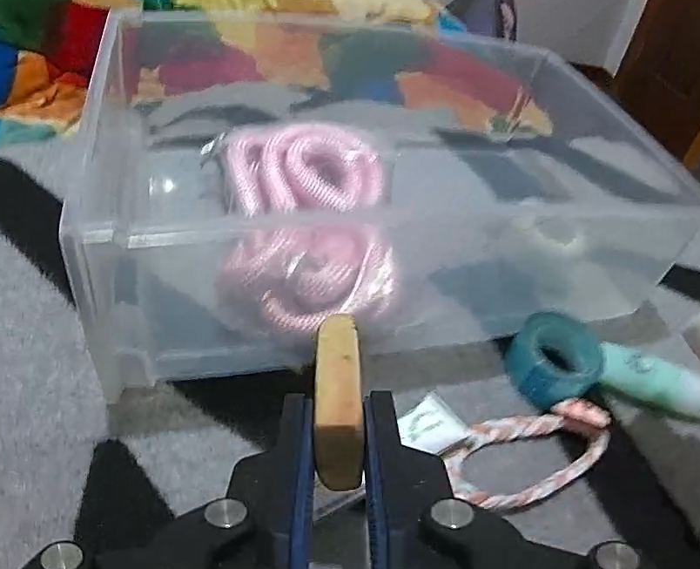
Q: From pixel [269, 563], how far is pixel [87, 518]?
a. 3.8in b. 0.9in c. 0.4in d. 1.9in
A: a
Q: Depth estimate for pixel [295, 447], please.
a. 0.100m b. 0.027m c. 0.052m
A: a
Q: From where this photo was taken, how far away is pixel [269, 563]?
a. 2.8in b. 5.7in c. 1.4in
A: a
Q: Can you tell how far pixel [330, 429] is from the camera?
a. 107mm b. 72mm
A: a
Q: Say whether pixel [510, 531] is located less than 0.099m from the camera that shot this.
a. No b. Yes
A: b
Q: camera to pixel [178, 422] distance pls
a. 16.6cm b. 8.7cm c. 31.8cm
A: a
